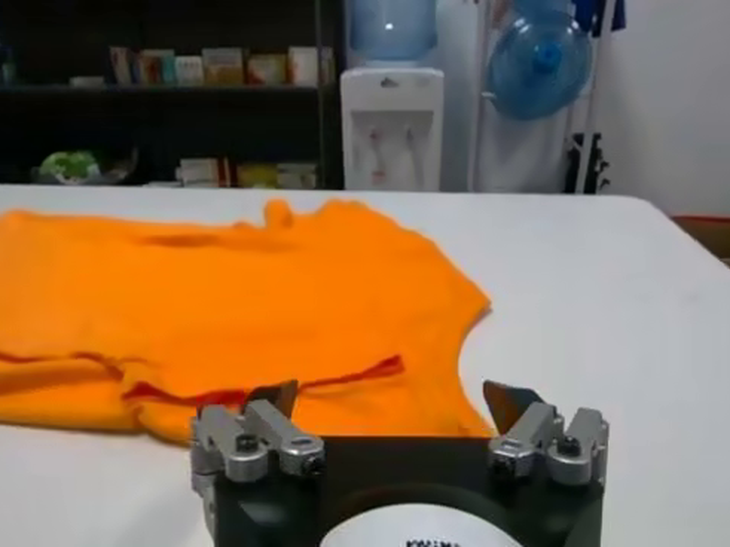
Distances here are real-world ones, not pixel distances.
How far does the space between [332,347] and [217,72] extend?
1.620m

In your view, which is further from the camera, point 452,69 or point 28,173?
point 28,173

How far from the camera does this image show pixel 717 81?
1606 millimetres

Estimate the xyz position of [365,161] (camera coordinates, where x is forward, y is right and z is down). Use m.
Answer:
(1.503, -0.001, -0.341)

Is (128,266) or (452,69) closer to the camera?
(128,266)

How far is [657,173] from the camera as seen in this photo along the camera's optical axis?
1.753 m

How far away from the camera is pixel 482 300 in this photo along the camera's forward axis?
38.2 centimetres

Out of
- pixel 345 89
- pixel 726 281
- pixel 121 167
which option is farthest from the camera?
pixel 121 167

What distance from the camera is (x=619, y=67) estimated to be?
1.626 meters

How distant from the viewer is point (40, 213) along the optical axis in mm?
609

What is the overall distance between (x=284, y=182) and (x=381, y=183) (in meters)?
0.433

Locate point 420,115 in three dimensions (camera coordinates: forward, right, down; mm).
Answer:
(1420, 158, -455)

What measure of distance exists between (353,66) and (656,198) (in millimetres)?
1194

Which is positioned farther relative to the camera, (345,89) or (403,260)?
(345,89)

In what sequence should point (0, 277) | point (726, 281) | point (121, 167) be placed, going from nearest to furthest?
point (726, 281) < point (0, 277) < point (121, 167)

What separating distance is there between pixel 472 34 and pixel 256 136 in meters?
0.845

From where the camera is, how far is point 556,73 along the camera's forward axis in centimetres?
123.9

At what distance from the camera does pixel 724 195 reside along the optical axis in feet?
5.763

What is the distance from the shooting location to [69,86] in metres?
1.671

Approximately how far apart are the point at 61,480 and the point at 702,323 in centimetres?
41.4

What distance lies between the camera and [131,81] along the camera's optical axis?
1.806 metres

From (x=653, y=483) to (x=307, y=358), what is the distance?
20.2 centimetres

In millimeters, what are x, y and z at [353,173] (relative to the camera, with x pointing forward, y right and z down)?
(1524, -37, -309)
